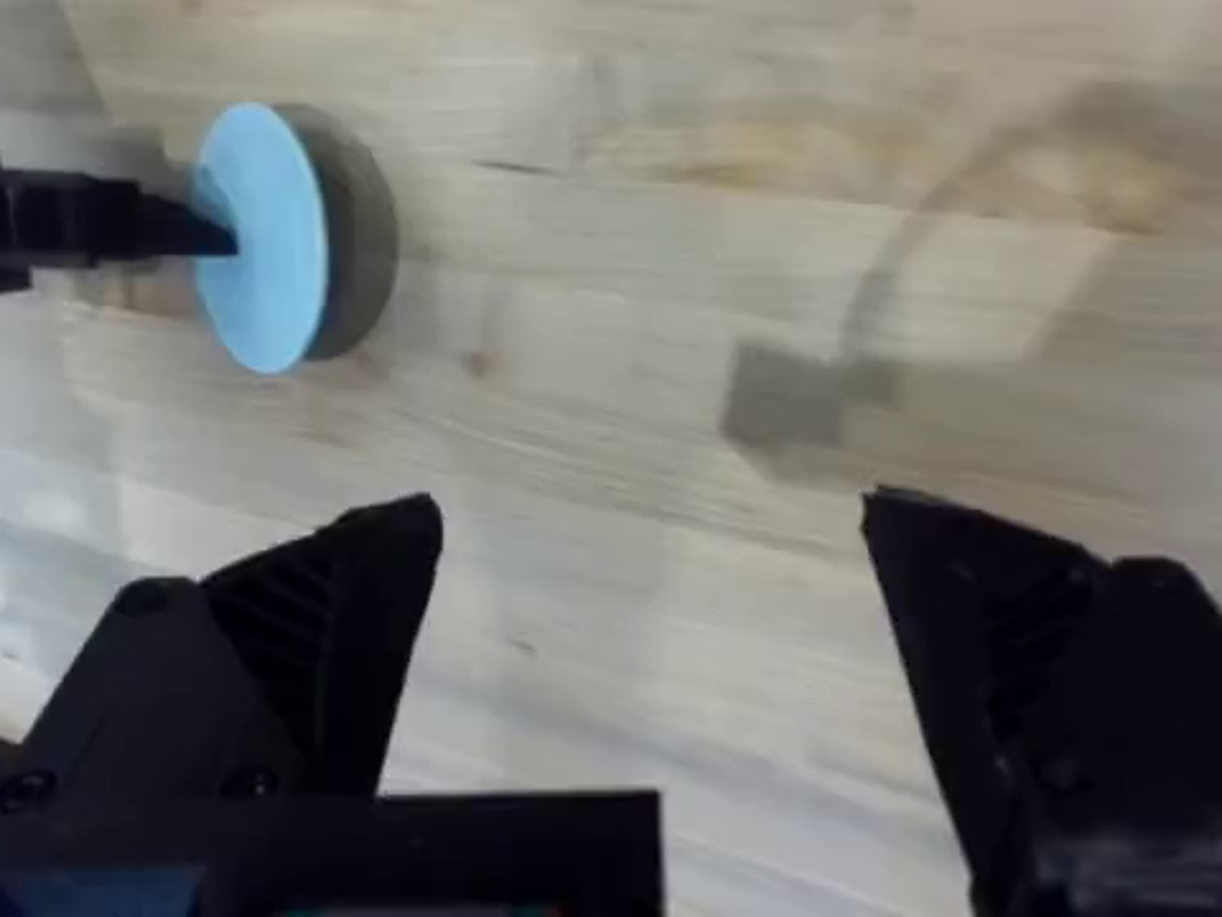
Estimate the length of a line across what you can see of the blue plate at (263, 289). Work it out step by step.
Physical size ~ 11.4 cm
Opposite edges: (257, 105), (265, 372)
Apparent size = sqrt((265 - 257)**2 + (372 - 105)**2) = 267 px
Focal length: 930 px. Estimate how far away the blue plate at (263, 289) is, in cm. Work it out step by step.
Depth = focal length * physical size / apparent size = 930 * 11.4 / 267 = 39.7 cm
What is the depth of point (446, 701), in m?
0.451
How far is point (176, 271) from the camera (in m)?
0.454
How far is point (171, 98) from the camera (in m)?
0.435
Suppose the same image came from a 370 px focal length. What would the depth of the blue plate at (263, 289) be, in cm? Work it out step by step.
Depth = focal length * physical size / apparent size = 370 * 11.4 / 267 = 15.8 cm
